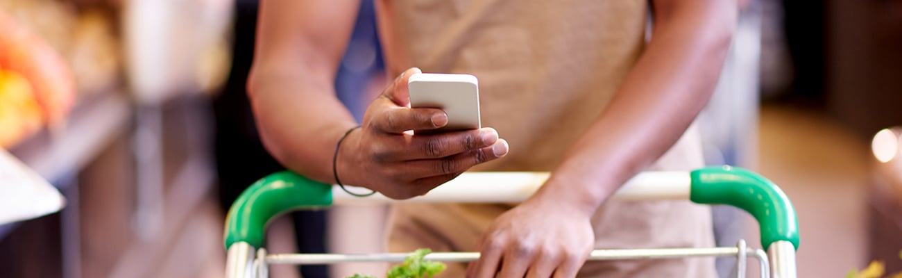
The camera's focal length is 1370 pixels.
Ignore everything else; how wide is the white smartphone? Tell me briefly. Something like 0.06 m.
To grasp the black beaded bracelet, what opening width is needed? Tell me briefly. 0.06 m, roughly.
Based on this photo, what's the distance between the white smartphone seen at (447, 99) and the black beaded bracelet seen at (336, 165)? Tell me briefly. approx 0.25 m
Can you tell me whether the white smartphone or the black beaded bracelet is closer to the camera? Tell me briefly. Should be the white smartphone.
